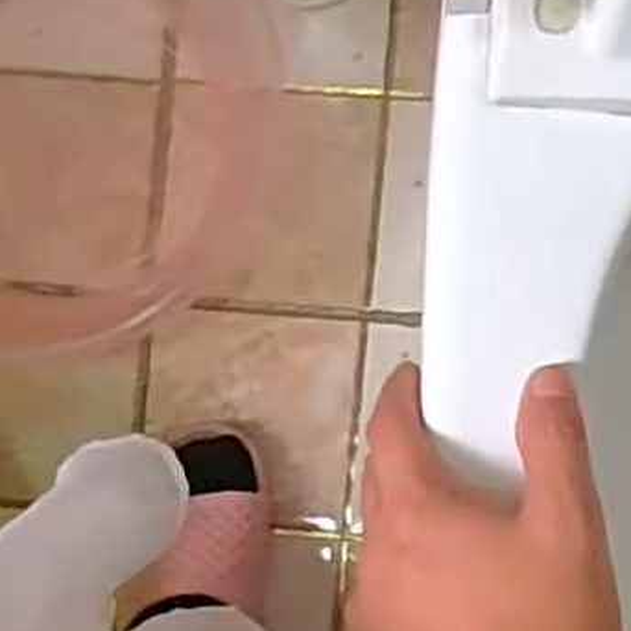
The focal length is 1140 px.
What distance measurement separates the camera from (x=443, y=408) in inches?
14.81

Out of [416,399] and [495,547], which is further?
[416,399]

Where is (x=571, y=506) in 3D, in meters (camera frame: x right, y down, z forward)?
(0.074, 0.055, 0.329)

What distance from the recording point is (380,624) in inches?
13.73

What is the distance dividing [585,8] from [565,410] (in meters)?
0.124

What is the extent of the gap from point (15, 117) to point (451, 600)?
0.572 meters

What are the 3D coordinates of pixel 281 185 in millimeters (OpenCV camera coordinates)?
(-24, -89, 812)

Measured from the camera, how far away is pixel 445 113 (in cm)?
39.6

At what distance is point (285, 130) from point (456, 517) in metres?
0.507

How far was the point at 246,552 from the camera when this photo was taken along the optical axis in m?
0.727

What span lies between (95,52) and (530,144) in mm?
483

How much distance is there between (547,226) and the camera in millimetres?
383

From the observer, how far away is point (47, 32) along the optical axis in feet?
2.559

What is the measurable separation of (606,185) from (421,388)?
0.292 ft

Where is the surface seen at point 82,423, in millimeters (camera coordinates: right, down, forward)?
(-164, 76, 800)

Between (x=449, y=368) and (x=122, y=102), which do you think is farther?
(x=122, y=102)

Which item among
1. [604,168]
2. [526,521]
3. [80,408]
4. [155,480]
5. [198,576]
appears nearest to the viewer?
[526,521]

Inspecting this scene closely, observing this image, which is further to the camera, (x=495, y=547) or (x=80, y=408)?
(x=80, y=408)

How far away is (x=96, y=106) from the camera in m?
0.809

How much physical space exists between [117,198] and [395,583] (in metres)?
0.512

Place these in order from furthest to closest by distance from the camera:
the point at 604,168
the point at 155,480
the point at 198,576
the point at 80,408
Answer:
the point at 80,408 → the point at 198,576 → the point at 155,480 → the point at 604,168

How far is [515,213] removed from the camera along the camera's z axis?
38.5cm

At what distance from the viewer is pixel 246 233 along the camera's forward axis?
80.3cm
